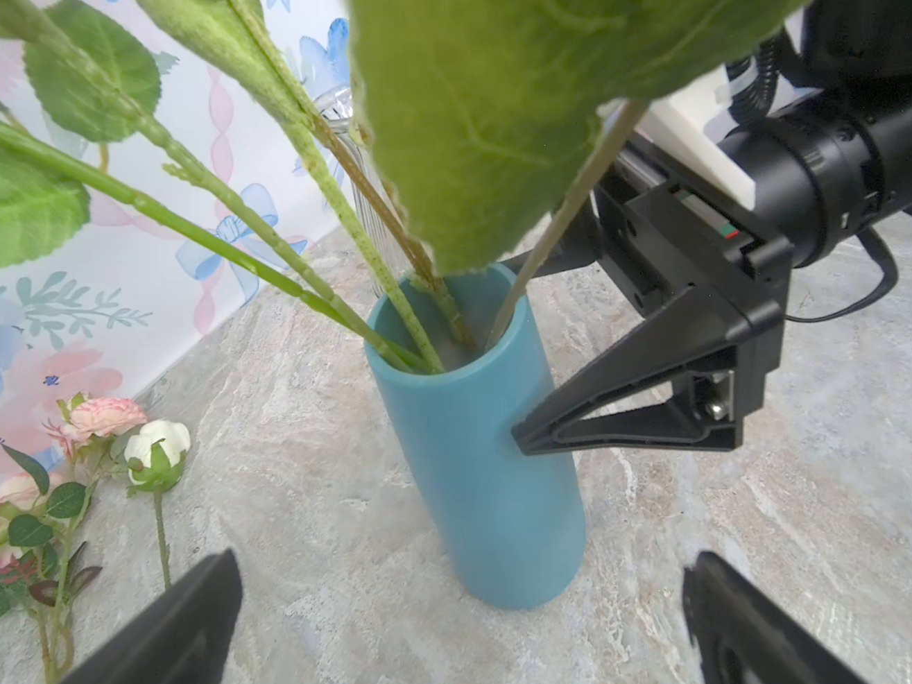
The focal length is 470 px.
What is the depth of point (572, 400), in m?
0.15
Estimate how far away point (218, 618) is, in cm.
8.6
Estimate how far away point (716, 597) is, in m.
0.08
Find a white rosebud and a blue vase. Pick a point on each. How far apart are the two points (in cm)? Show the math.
White rosebud: at (168, 433), depth ≈ 44.0 cm
Blue vase: at (501, 497), depth ≈ 21.8 cm
Offset across the image ≈ 29.6 cm
Depth offset = 44.0 − 21.8 = 22.2 cm
Total distance = √(offset across the image² + depth offset²) = √(29.6² + 22.2²) = 37.0 cm
